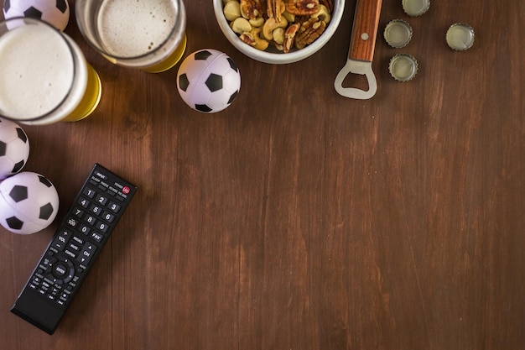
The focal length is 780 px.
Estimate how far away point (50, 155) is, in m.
0.82
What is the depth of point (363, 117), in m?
0.83
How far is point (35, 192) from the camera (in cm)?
77.7
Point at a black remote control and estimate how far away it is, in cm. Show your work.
Pixel: (73, 249)
Endpoints: (31, 321), (116, 175)
Apparent size = √((116 - 31)² + (321 - 175)²) = 169 px
Actual size ≈ 17.6 cm
Distance = focal length × actual size / apparent size = 780 × 17.6 / 169 = 81.2 cm
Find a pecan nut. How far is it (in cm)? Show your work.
Pixel: (309, 32)
Endpoints: (295, 46), (323, 21)
Apparent size = √((323 - 295)² + (46 - 21)²) = 38 px
Actual size ≈ 3.8 cm
Distance = focal length × actual size / apparent size = 780 × 3.8 / 38 = 78.0 cm
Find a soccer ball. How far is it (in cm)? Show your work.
Pixel: (208, 80)
Endpoints: (184, 60), (232, 100)
Apparent size = √((232 - 184)² + (100 - 60)²) = 62 px
Actual size ≈ 6.2 cm
Distance = focal length × actual size / apparent size = 780 × 6.2 / 62 = 78.0 cm
